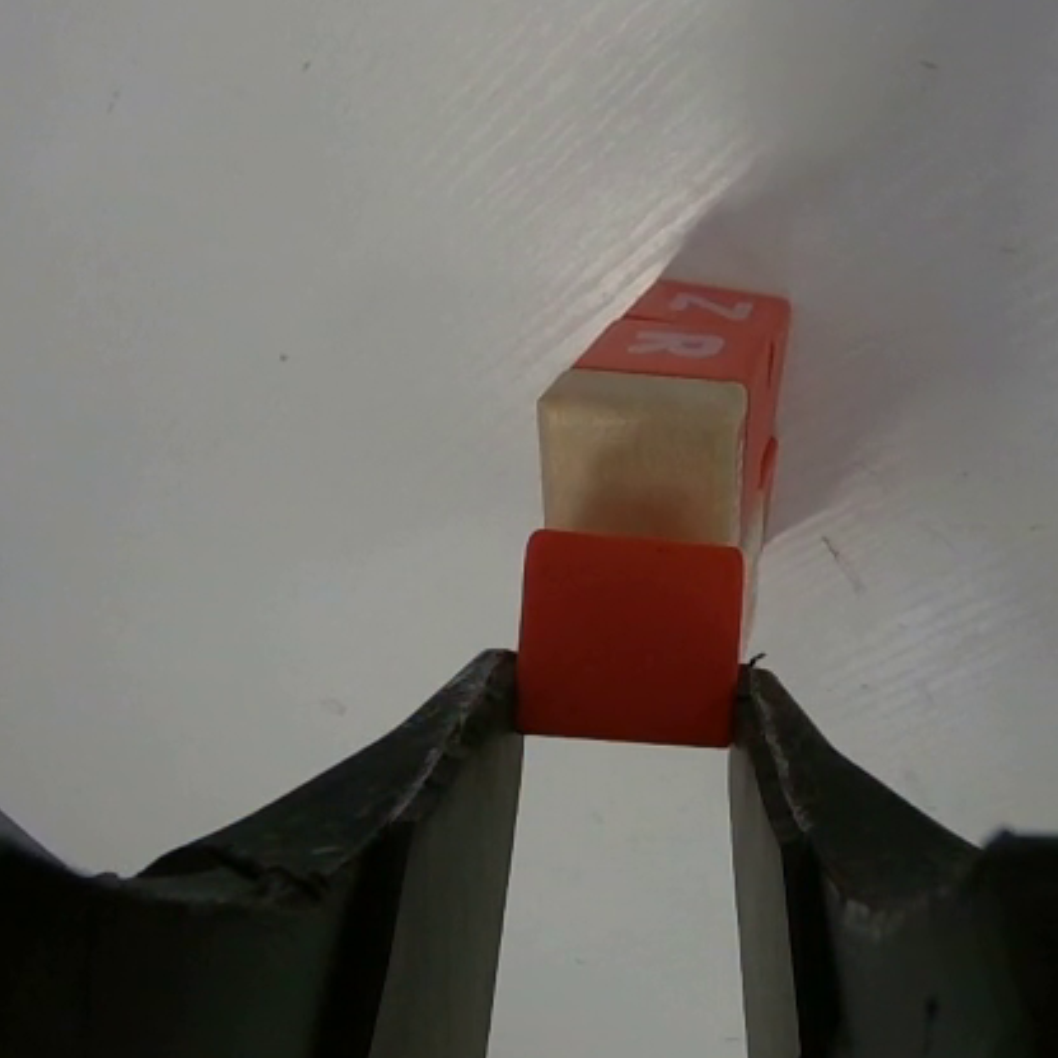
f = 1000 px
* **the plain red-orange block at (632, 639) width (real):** 1 inch
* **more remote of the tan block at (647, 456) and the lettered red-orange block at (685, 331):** the lettered red-orange block
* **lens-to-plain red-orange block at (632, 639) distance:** 5 inches
